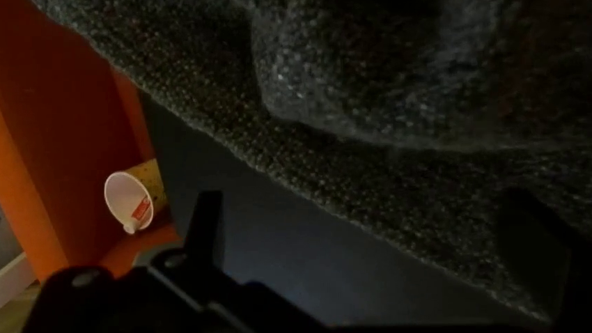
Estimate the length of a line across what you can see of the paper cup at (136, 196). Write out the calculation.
Physical span ~ 8.6 cm
Opposite edges: (127, 170), (147, 226)
Span in the image = sqrt((147 - 127)**2 + (226 - 170)**2) = 59 px
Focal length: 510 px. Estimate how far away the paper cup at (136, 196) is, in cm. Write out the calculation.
Distance from the camera = focal length * physical span / span in the image = 510 * 8.6 / 59 = 74.3 cm
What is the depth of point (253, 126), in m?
0.189
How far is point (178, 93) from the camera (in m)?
0.192
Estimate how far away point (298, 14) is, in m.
0.144
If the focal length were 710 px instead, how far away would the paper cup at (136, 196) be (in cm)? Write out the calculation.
Distance from the camera = focal length * physical span / span in the image = 710 * 8.6 / 59 = 103.5 cm
